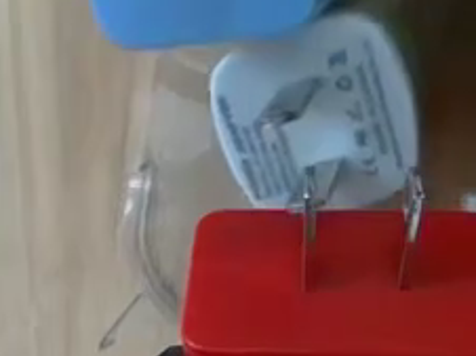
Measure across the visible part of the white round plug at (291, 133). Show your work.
True size ~ 3.1 cm
Endpoints: (226, 158), (411, 88)
Size in the image = sqrt((411 - 226)**2 + (158 - 88)**2) = 198 px
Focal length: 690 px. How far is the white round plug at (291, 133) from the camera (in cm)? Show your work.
Depth = focal length * true size / size in the image = 690 * 3.1 / 198 = 10.8 cm
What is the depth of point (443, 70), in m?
0.137
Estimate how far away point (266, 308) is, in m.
0.091
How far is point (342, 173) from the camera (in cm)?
11.0
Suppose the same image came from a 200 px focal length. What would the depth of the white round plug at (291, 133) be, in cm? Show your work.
Depth = focal length * true size / size in the image = 200 * 3.1 / 198 = 3.1 cm
